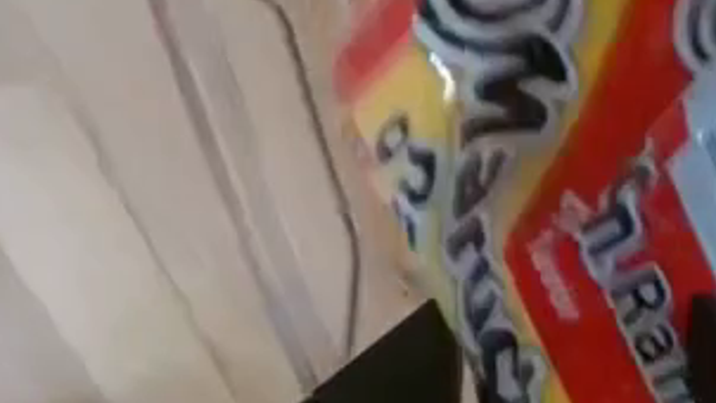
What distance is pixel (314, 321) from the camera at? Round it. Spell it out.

twenty-seven centimetres

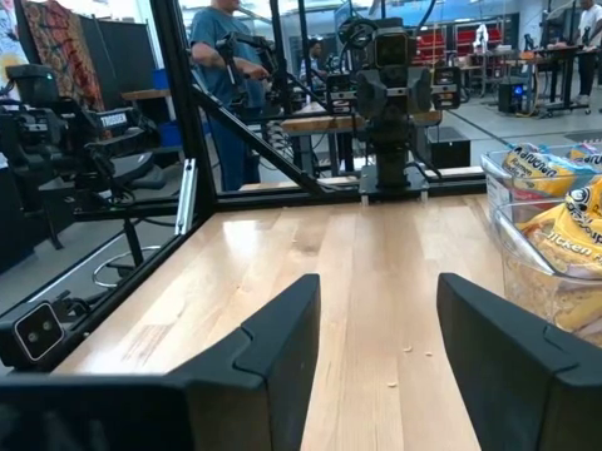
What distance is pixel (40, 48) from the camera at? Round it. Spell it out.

two hundred eighty-nine centimetres

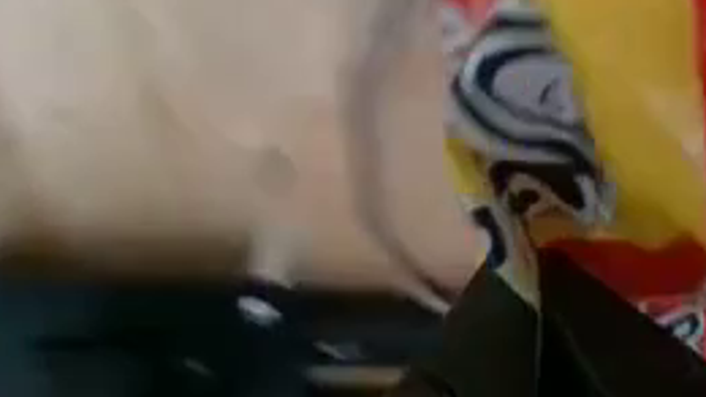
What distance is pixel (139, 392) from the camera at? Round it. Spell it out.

twenty-nine centimetres

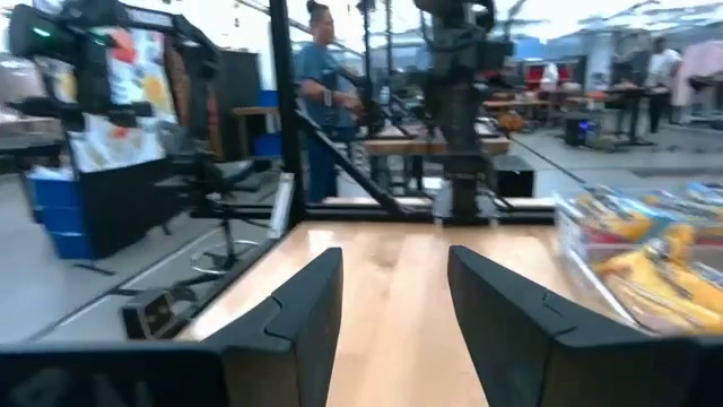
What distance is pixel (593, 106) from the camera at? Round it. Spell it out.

four hundred eighty-six centimetres

